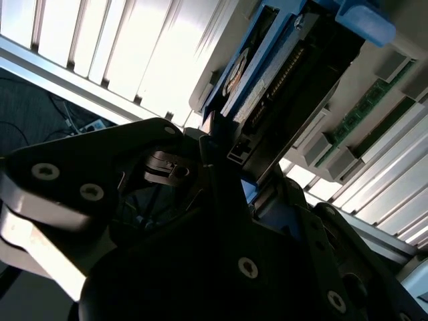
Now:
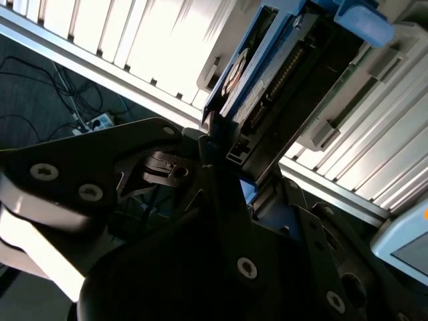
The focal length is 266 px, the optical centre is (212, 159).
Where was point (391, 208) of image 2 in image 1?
[419, 244]
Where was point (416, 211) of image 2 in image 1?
out of view
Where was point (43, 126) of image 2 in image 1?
[35, 132]
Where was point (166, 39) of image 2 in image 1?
[151, 49]
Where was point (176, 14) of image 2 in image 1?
[163, 19]
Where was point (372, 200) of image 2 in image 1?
[397, 235]
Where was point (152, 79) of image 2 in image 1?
[136, 97]
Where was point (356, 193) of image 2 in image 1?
[378, 227]
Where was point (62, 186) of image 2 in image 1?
on the gripper
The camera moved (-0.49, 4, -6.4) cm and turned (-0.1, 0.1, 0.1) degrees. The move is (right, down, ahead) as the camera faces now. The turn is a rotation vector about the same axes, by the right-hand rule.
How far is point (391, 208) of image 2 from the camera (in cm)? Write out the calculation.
In image 1: (419, 244)
Lens distortion: small
Corrected for the turn = (419, 244) rotated by (0.1, -0.1, -0.1) degrees = (418, 243)
Shift in y = 243 - 208 = 35 px
Pixels from centre = 243 - 159 = 84 px
Depth = (focal length * move down - pixels from centre * move ahead) / shift = (266 * 4 - 84 * (-6.4)) / 35 = (1064 - (-537.6)) / 35 = 1601.6 / 35 = 45.8 cm
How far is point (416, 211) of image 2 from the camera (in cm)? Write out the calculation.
In image 1: out of view, so can't triangulate
Depth by eye ≈ 40.4 cm
